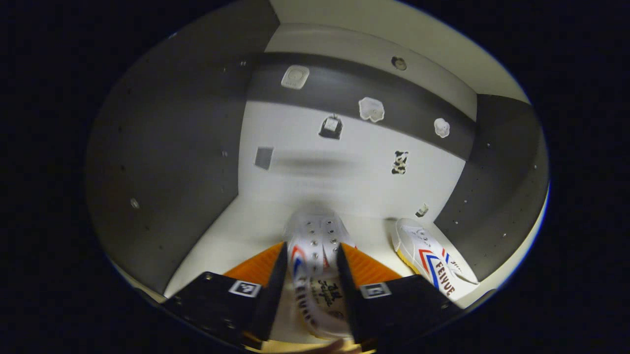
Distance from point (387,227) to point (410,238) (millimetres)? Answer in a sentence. Going straight from point (410,238) to point (387,227) covers 101 millimetres.
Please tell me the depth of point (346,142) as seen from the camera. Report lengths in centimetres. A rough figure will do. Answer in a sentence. Point (346,142) has a depth from the camera of 26 centimetres.
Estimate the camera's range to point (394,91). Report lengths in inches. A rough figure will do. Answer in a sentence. Point (394,91) lies at roughly 8 inches from the camera.
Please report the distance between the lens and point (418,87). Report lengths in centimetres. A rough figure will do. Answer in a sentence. In camera coordinates, point (418,87) has a depth of 20 centimetres.
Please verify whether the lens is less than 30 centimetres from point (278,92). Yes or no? yes
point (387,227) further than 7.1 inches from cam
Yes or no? yes
